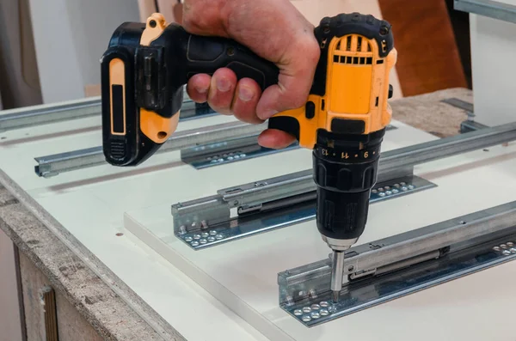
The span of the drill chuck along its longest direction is 3.5 inches.
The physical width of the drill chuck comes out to 1.7 inches.
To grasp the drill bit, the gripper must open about 0.3 inches.
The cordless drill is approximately 8.5 inches in width.
